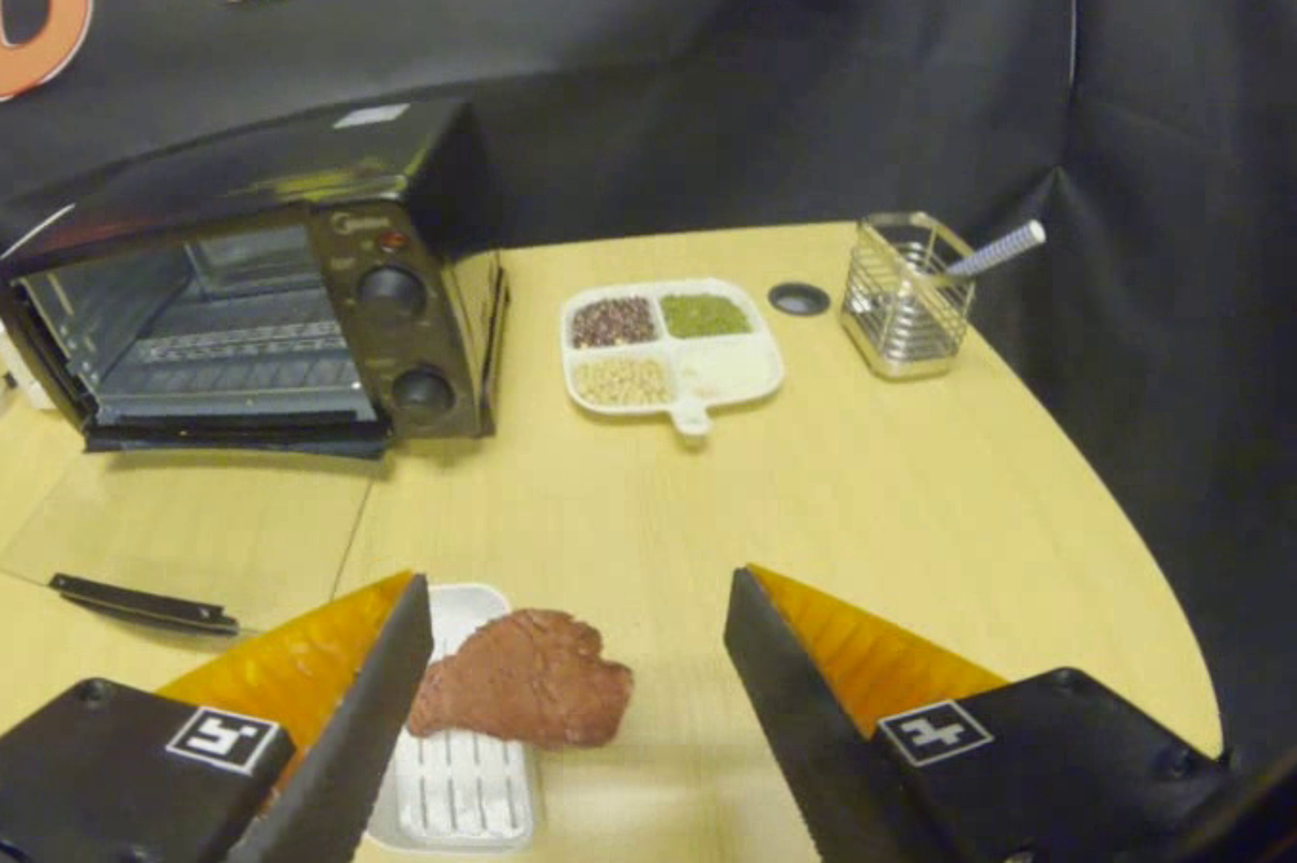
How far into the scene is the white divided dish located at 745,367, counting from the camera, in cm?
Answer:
approximately 42.9 centimetres
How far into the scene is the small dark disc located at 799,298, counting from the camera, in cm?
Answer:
approximately 50.7 centimetres
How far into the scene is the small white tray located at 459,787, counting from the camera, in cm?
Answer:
approximately 18.4 centimetres
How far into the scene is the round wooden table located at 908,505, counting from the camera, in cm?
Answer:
approximately 32.2 centimetres
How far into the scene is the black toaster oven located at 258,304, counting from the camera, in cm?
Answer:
approximately 49.7 centimetres
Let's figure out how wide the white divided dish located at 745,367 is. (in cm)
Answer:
approximately 16.1 centimetres
